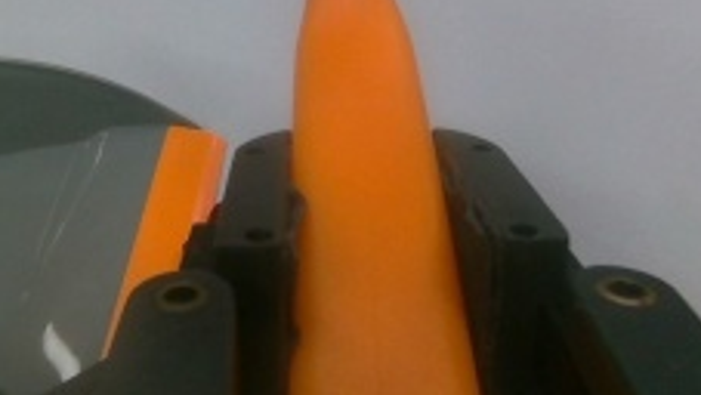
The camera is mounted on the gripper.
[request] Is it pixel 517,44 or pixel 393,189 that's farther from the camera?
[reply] Pixel 517,44 is more distant.
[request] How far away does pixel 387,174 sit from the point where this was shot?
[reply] 10.6 centimetres from the camera.
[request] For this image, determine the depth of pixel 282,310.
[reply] I'd say 8.2 centimetres.
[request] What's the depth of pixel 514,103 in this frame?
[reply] The camera is 20.6 centimetres from pixel 514,103.
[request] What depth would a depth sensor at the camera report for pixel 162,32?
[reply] The depth is 22.8 centimetres.
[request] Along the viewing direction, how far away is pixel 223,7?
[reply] The depth is 23.8 centimetres.
